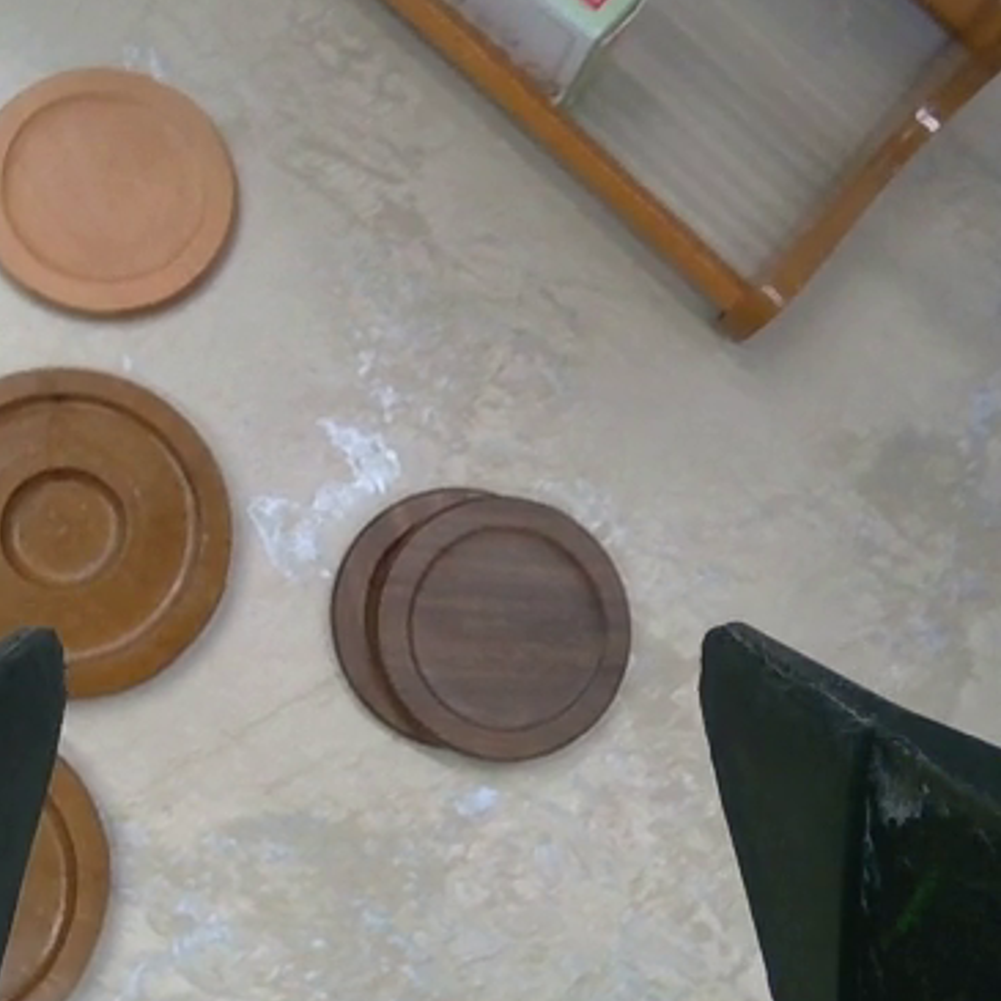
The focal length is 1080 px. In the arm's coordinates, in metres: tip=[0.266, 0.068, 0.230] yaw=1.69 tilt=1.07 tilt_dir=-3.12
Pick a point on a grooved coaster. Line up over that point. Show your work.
Grooved coaster: pixel (61, 503)
Going straight down, the gripper lands at: (274, 683)
Error right in the image ≈ -0.072 m
Error up in the image ≈ 0.059 m
Image right, in the arm's axes = (cos(yaw), sin(yaw)) = (cos(1.69), sin(1.69)) = (-0.119, 0.993)
Image up, in the arm's axes = (-sin(yaw), cos(yaw)) = (-0.993, -0.119)
Move = error right × image right + error up × image up = -0.072 × (-0.119, 0.993) + 0.059 × (-0.993, -0.119) = (-0.050, -0.079) m
New position = tip + move = (0.266, 0.068) + (-0.050, -0.079) = (0.216, -0.011) m
Distance to move = √((-0.050)² + (-0.079)²) = 0.093 m
Lined up already (within 0.02 m)? 0.093 ≥ 0.02, so no
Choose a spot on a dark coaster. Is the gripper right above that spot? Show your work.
Dark coaster: pixel (500, 612)
Going straight down, the gripper lands at: (274, 683)
Error right in the image ≈ 0.076 m
Error up in the image ≈ 0.024 m
Image right, in the arm's axes = (cos(yaw), sin(yaw)) = (cos(1.69), sin(1.69)) = (-0.119, 0.993)
Image up, in the arm's axes = (-sin(yaw), cos(yaw)) = (-0.993, -0.119)
Move = error right × image right + error up × image up = 0.076 × (-0.119, 0.993) + 0.024 × (-0.993, -0.119) = (-0.033, 0.073) m
New position = tip + move = (0.266, 0.068) + (-0.033, 0.073) = (0.233, 0.141) m
Distance to move = √((-0.033)² + 0.073²) = 0.080 m
Lined up (within 0.02 m)? 0.080 ≥ 0.02, so no
